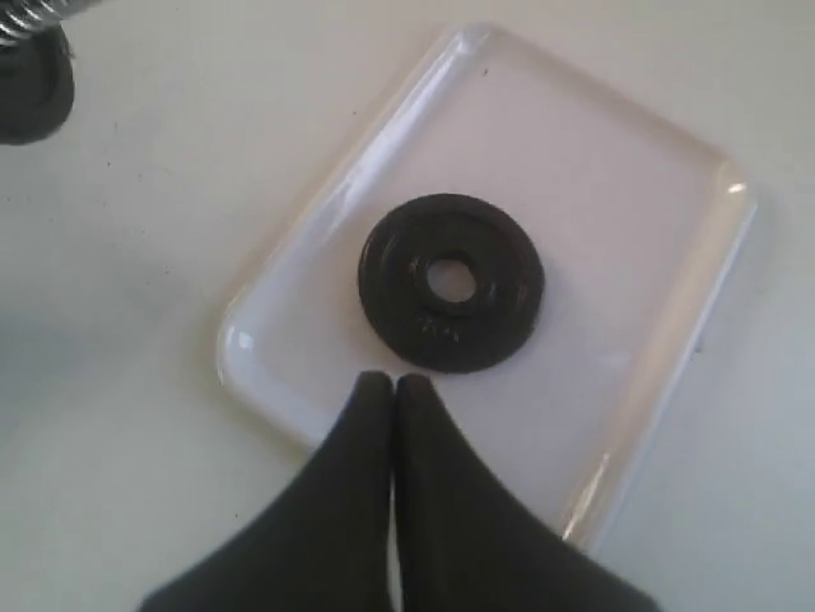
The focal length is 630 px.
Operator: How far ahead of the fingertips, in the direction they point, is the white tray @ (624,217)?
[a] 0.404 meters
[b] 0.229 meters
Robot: b
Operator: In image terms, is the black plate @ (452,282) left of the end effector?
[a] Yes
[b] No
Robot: b
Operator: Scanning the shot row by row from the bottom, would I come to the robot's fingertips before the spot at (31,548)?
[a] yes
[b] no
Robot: b
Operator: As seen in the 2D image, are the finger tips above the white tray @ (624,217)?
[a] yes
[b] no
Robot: b
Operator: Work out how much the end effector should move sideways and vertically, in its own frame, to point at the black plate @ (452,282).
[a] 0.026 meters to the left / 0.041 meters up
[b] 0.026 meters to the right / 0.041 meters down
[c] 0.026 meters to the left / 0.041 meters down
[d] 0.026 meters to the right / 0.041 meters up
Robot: b
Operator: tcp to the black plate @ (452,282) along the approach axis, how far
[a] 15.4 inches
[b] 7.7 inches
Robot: b
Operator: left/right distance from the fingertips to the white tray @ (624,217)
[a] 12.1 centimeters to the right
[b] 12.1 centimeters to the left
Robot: a
